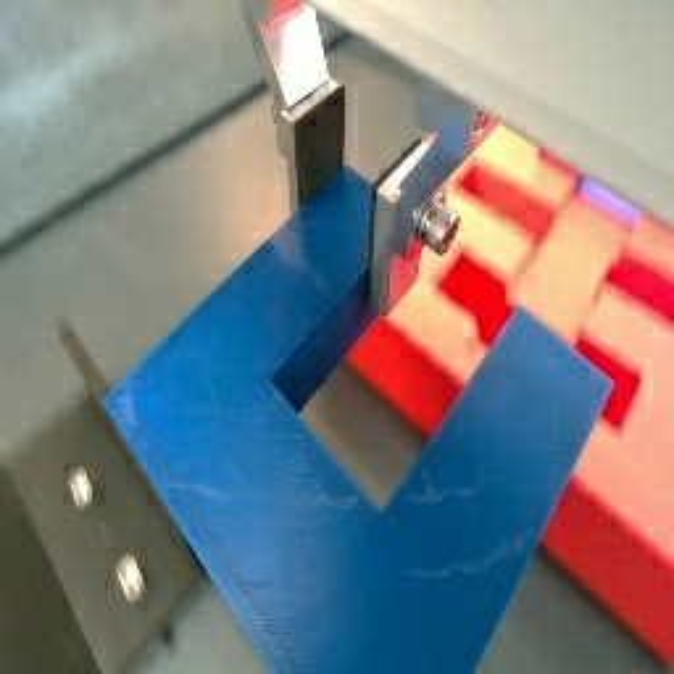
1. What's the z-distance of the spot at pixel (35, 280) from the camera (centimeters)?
30.4 cm
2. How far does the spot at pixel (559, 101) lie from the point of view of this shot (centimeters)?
6.3 cm
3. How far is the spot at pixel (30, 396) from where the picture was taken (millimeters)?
257 mm
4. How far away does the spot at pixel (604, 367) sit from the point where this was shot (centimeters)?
21.1 cm
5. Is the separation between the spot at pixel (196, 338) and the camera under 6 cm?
No
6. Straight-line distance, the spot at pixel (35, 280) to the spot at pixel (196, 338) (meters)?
0.256 m
